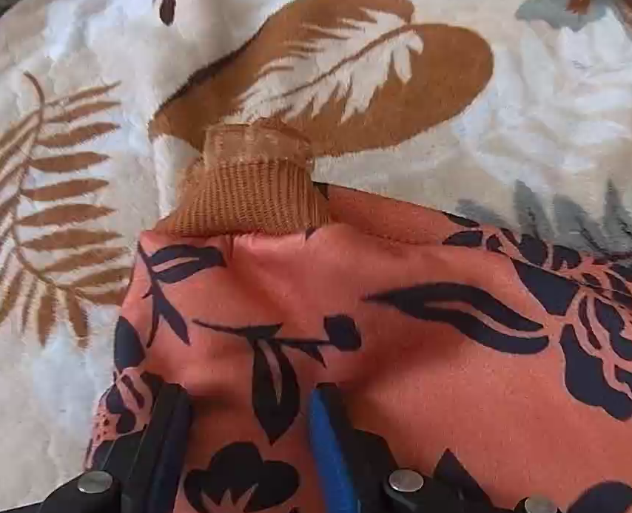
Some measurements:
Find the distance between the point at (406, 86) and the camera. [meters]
0.193 m
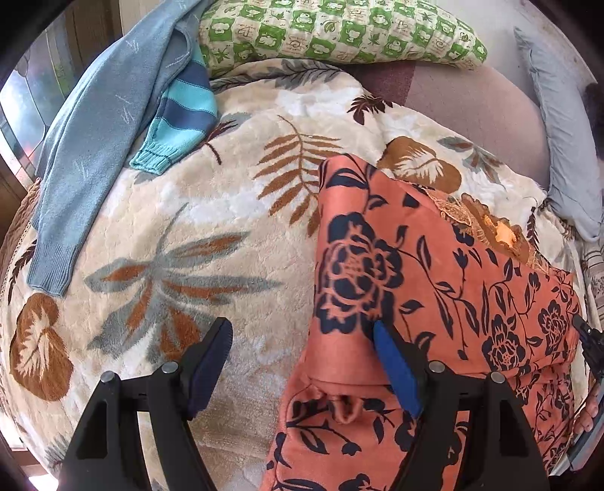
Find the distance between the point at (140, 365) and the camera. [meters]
0.117 m
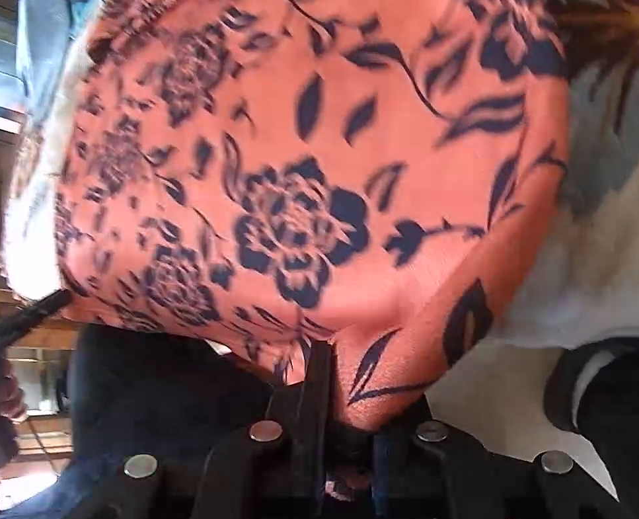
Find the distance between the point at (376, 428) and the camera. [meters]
0.082 m
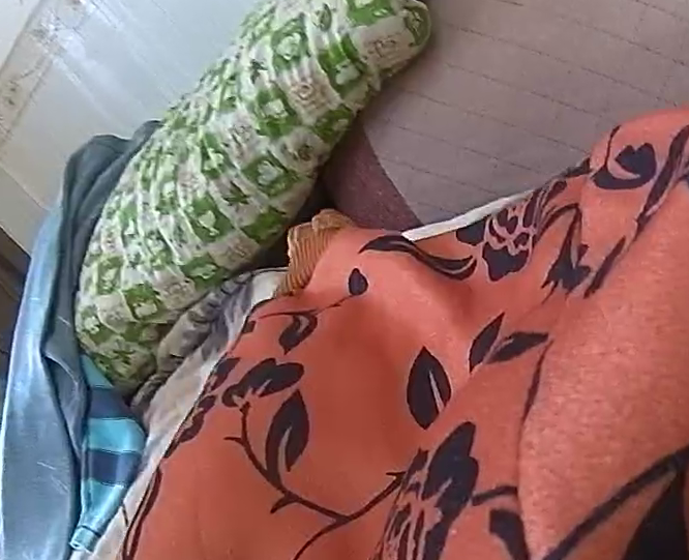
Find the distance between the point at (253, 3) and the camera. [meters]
0.872 m
